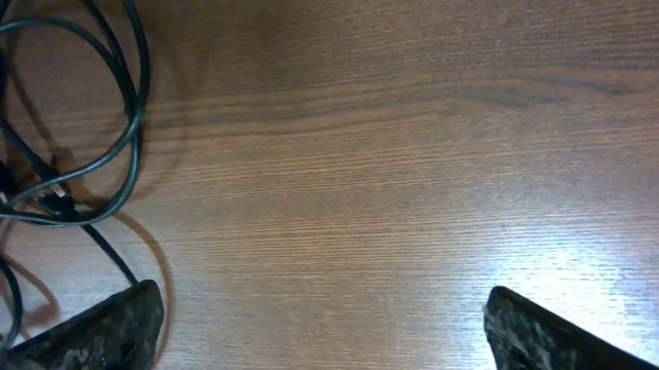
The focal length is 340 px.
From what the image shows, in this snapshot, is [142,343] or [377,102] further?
[377,102]

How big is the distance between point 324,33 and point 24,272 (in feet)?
1.065

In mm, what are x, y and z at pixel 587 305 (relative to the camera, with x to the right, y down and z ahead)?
(167, 79, 212)

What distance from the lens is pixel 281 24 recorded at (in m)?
0.216

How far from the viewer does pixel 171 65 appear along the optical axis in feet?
0.769

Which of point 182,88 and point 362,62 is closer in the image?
point 362,62

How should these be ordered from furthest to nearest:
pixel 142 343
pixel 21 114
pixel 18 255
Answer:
pixel 18 255, pixel 21 114, pixel 142 343

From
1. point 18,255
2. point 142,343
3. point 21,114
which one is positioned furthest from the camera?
point 18,255

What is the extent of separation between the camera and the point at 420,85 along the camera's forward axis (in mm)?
208

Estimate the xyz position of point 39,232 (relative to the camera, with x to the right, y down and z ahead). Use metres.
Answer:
(-0.242, 0.042, 0.279)

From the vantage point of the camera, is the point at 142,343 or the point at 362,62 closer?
the point at 142,343

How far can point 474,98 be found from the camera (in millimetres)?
204

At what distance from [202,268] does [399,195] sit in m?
0.159

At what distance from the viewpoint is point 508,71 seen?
7.80 inches

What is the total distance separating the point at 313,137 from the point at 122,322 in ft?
0.547

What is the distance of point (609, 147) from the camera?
196 mm

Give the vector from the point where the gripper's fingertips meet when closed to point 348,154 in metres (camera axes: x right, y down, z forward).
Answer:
(0.015, -0.054, 0.128)

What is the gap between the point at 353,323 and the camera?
0.243 m

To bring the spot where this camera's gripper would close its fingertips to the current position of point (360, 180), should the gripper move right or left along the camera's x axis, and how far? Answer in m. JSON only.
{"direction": "right", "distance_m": 0.023}

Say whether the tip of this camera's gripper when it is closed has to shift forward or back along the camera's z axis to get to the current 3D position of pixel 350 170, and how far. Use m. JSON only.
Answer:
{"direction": "forward", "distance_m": 0.130}

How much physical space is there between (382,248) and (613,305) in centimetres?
14.8

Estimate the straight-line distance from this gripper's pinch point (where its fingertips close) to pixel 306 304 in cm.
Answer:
16.3

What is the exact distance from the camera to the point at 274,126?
0.229 meters

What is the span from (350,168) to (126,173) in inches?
6.80

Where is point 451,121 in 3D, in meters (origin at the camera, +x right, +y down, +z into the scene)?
(0.078, -0.039, 0.208)

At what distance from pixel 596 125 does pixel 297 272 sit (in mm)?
212

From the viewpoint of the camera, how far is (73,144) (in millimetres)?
259
